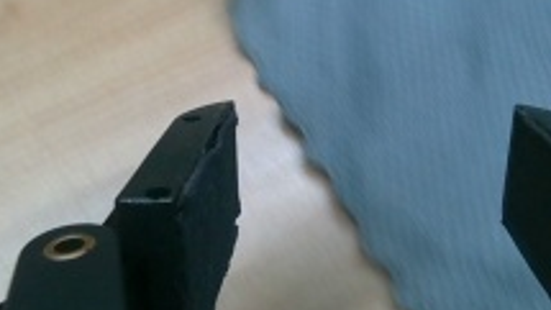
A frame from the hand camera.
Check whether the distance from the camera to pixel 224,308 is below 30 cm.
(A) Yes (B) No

A

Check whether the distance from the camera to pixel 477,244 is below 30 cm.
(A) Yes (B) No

A

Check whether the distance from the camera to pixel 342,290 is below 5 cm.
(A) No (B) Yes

A

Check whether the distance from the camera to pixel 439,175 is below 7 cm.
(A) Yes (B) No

B

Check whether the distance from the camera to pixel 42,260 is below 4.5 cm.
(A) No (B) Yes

A

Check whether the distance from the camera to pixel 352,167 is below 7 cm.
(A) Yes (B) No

B

